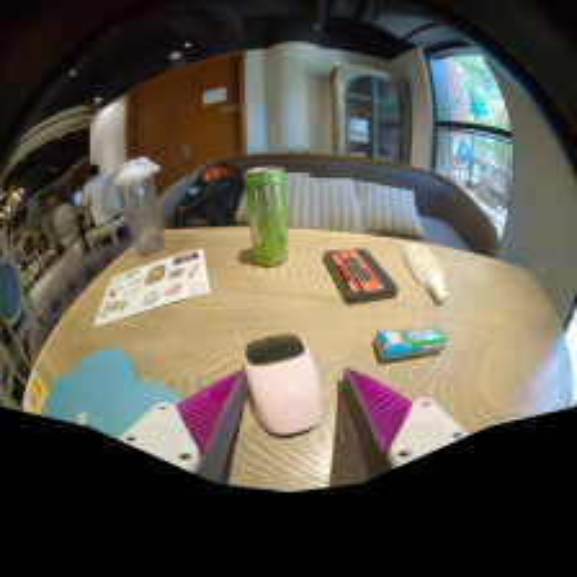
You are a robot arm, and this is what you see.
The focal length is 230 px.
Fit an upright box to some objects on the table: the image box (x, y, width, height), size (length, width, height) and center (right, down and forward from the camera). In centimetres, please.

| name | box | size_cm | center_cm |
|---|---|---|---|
| pink computer mouse | [245, 335, 77, 100] | [8.6, 5.6, 3.5] | [-0.5, 8.2, 17.9] |

